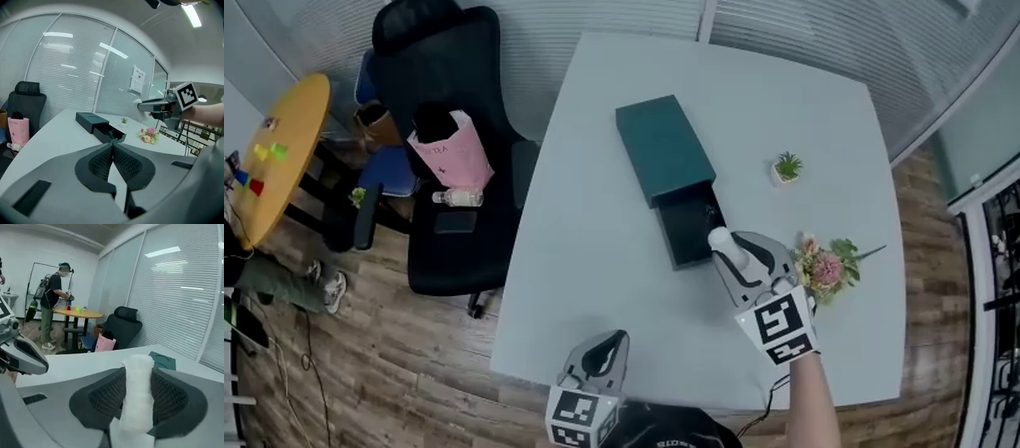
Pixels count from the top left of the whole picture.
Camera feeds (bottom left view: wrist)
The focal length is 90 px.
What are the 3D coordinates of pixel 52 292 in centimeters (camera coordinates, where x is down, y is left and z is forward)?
(-67.3, 103.6, 146.1)

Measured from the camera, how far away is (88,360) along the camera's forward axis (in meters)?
0.499

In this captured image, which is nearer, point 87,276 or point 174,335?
point 174,335

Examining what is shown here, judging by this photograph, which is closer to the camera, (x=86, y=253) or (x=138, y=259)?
(x=138, y=259)

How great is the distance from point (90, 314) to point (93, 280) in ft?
5.973

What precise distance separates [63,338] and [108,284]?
165.6cm

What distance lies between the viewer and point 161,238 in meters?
0.747

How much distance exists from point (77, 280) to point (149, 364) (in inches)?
143.50

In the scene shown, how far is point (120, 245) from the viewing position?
5.289 feet

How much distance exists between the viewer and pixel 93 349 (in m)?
1.331

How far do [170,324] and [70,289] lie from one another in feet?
10.777

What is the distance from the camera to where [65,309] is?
1.734 meters

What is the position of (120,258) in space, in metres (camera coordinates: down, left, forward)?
(-1.566, -0.091, 1.583)

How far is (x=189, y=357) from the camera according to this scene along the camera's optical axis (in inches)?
25.24

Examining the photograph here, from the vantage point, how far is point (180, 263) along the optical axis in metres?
0.613

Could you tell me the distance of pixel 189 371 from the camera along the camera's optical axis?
0.461 metres

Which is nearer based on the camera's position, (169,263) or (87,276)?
(169,263)
